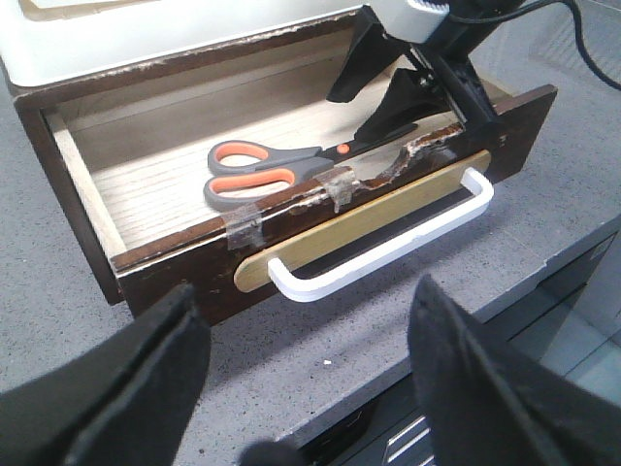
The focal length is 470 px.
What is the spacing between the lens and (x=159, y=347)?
0.089 metres

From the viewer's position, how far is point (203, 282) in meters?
0.254

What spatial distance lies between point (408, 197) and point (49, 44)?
23.5cm

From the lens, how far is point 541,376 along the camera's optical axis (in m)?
0.078

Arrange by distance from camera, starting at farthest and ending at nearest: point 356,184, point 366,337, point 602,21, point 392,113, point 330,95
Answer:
point 602,21, point 366,337, point 330,95, point 392,113, point 356,184

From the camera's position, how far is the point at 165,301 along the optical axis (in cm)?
10.0

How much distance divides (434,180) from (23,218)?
433 millimetres

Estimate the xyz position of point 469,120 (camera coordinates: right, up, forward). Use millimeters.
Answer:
(100, 57, 303)

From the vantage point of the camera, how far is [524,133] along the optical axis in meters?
0.349

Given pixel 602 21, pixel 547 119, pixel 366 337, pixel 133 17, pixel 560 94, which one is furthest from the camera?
pixel 602 21

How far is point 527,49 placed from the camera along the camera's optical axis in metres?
0.767

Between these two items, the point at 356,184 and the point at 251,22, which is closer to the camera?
the point at 356,184

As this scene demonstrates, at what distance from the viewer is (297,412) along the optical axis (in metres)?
0.358

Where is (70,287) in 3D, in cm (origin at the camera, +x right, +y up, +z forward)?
(-22.1, -7.0, 44.0)

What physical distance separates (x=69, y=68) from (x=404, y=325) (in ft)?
1.037

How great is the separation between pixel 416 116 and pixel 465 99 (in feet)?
0.160

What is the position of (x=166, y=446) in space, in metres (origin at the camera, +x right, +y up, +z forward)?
(-0.028, -0.045, 0.093)

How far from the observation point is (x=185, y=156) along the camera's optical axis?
1.275 ft

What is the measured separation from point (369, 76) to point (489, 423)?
31.9cm

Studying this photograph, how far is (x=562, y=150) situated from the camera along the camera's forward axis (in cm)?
57.8

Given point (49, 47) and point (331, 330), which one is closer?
point (49, 47)

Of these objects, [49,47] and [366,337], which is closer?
[49,47]

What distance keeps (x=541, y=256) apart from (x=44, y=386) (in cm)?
46.8
